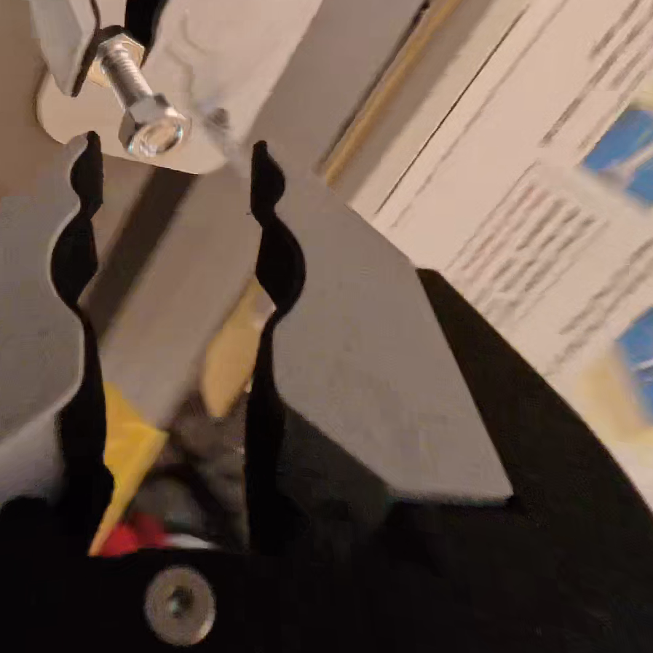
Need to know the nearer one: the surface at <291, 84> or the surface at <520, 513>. The nearer to the camera, of the surface at <291, 84> and the surface at <520, 513>, is the surface at <520, 513>.
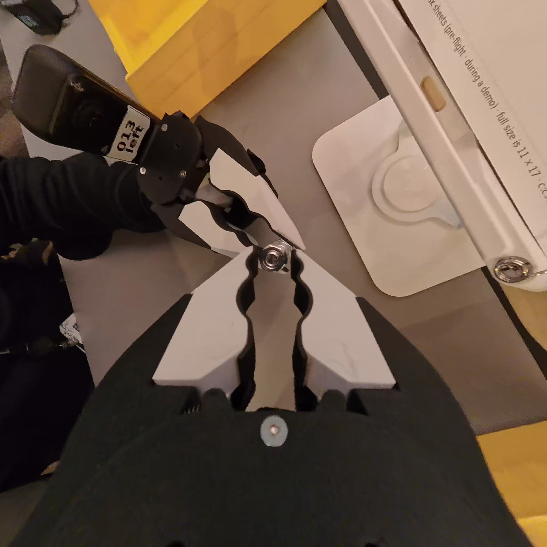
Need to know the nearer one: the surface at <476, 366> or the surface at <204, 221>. The nearer to the camera, of the surface at <476, 366> and the surface at <204, 221>, is the surface at <204, 221>.
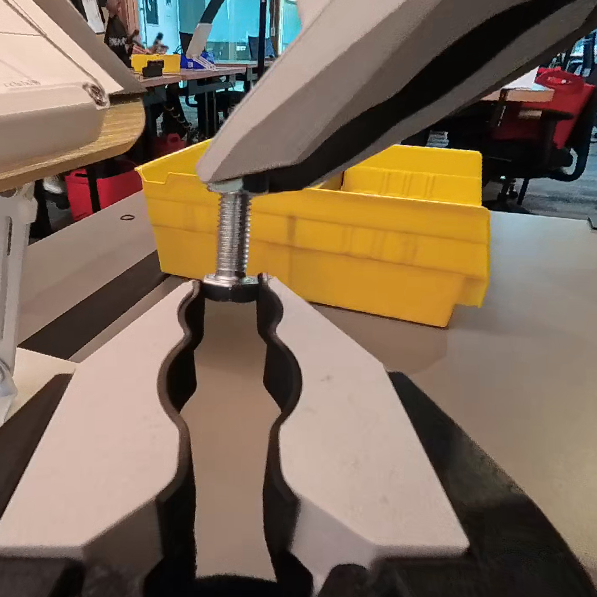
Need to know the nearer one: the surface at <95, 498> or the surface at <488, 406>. The nearer to the camera, of the surface at <95, 498> and the surface at <488, 406>, is the surface at <95, 498>.
